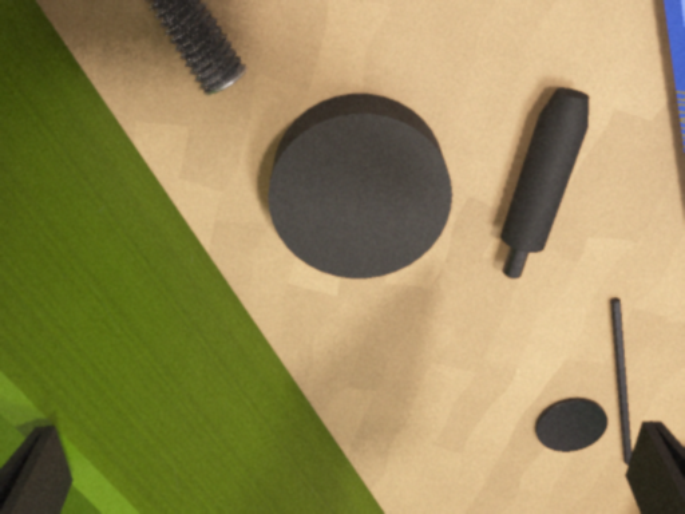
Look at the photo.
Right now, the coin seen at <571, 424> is 0.14 meters from the gripper tips.
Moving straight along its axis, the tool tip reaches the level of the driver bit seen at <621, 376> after 0.08 meters.
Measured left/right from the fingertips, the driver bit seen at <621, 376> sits 0.09 meters right.
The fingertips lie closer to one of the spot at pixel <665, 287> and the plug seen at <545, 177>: the plug seen at <545, 177>.
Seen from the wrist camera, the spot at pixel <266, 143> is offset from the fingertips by 0.02 meters left.
